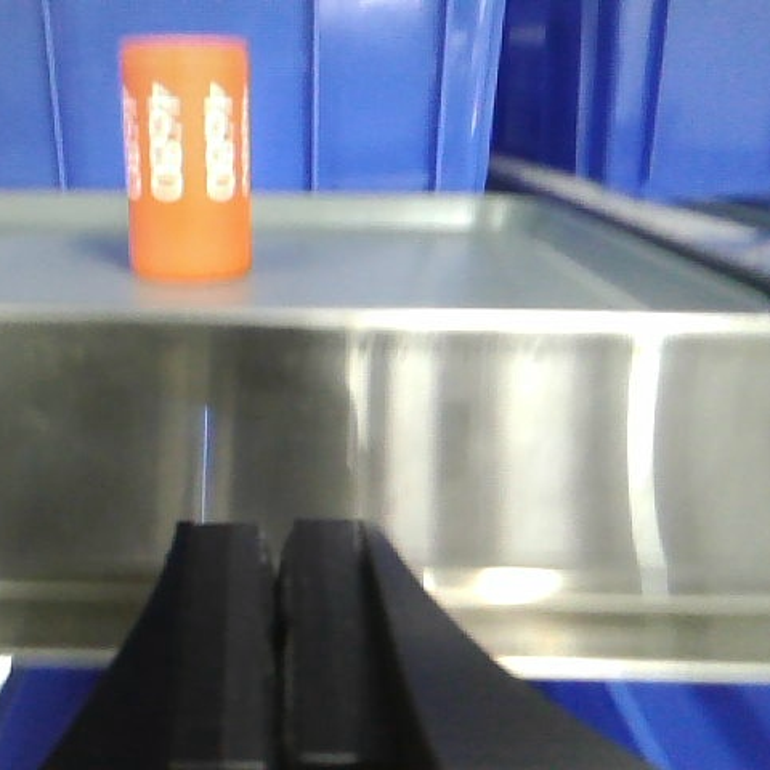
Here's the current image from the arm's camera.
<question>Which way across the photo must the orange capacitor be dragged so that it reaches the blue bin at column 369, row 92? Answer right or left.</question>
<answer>Right</answer>
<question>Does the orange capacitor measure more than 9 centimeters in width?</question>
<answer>No</answer>
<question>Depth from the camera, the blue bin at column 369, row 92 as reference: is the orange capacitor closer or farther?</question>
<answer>Closer</answer>
